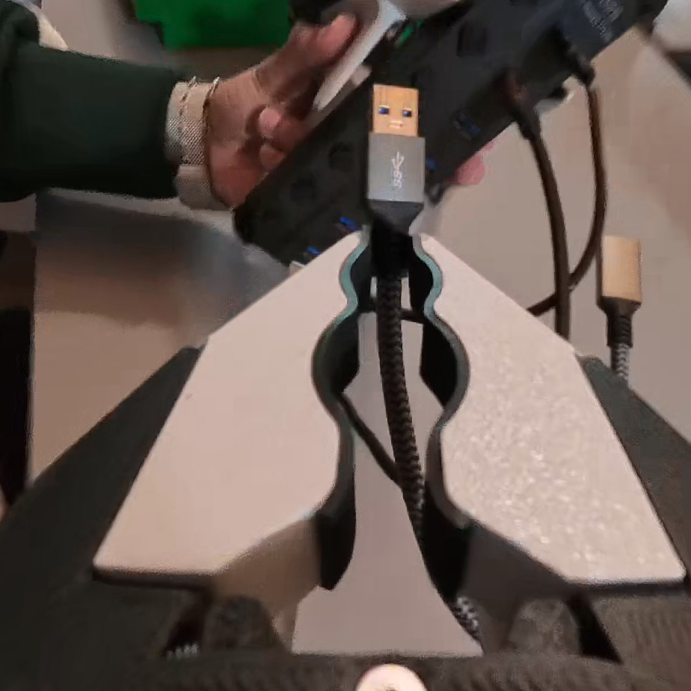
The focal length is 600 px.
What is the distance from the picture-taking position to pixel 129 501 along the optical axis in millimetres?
76

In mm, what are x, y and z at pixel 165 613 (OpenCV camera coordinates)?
(-17, 26, 65)

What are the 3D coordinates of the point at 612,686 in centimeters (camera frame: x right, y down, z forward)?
(2.3, 2.8, 5.3)

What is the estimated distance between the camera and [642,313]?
387mm

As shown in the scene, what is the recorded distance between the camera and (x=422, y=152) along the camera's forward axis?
131 millimetres

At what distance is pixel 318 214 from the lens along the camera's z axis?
24.8cm

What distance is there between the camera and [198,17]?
1.443ft

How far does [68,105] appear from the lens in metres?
0.309

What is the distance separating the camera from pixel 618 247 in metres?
0.158

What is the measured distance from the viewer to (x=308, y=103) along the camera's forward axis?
26.7 centimetres

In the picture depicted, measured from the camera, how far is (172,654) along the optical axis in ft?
0.206
